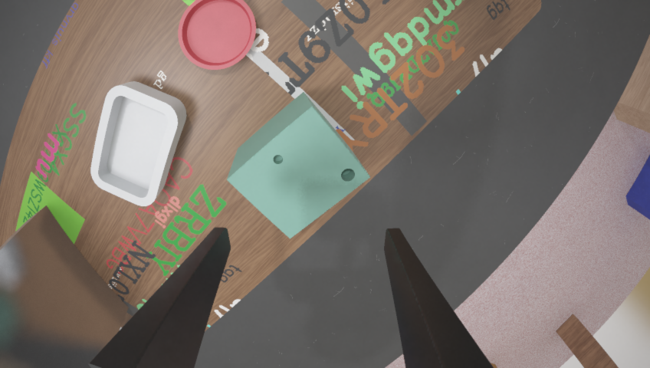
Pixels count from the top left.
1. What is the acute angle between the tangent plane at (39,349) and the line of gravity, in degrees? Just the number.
0
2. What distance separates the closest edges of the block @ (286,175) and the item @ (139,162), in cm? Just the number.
4.9
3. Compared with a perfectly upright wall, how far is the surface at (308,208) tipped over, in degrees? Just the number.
90
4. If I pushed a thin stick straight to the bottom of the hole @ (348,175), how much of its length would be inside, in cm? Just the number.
1.1
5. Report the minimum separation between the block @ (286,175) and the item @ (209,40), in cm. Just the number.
5.0
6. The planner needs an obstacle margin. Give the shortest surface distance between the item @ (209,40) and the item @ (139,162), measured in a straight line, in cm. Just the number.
3.2
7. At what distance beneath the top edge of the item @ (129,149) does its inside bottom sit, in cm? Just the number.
1.7
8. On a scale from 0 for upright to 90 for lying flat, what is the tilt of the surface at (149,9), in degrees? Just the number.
90
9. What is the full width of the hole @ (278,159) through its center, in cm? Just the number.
0.6
